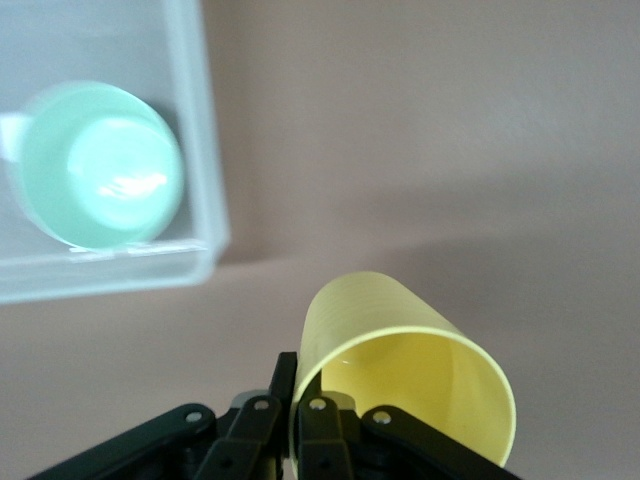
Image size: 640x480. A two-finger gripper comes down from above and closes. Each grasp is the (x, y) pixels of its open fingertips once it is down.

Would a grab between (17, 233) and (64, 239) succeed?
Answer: No

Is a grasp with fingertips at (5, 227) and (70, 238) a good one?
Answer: No

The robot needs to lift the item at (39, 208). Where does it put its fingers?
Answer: [[11, 155], [78, 167]]

